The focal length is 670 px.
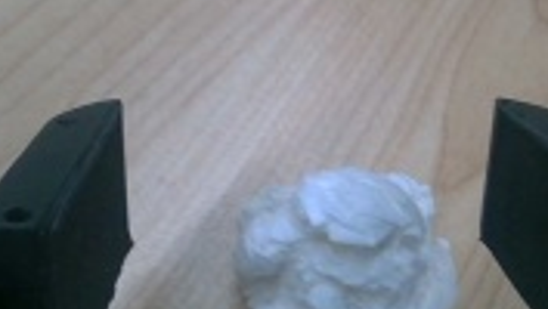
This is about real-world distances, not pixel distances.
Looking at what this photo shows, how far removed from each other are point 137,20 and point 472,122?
8.5cm

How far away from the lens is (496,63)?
6.67 inches

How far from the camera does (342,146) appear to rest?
0.510ft

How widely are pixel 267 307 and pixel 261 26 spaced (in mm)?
73

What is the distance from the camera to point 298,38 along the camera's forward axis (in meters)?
0.167

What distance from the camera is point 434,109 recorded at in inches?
6.37

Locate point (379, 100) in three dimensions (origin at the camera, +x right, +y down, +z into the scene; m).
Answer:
(0.025, -0.013, 0.161)

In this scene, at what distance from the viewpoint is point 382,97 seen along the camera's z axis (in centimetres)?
16.2

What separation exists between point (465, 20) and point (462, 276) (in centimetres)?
6.8

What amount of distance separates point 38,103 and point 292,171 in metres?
0.060

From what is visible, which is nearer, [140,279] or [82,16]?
[140,279]

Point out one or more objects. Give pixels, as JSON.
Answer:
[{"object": "crumpled white paper ball", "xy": [342, 261]}]

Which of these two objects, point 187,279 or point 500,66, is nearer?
point 187,279

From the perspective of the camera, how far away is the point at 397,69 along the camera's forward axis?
0.166 metres

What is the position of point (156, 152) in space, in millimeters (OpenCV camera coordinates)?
(-26, 0, 150)

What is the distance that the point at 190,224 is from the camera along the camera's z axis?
0.144 m

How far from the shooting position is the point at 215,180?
0.149 m
